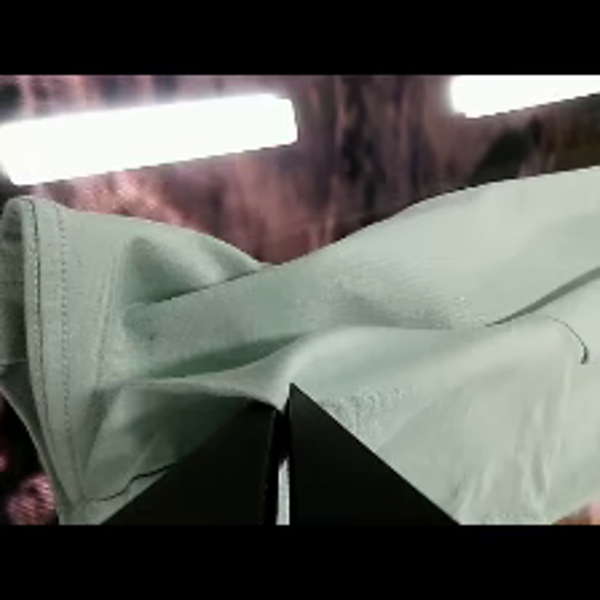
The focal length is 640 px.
Compute the depth of the point at (x=518, y=145) in camera coordinates. [m]

0.299 meters

Are the camera and the point at (x=287, y=148) separated by more than 0.1 meters? Return a boolean.

true

What's the additional depth of the point at (x=512, y=172) compared with the point at (x=231, y=154)? [m]

0.074 meters

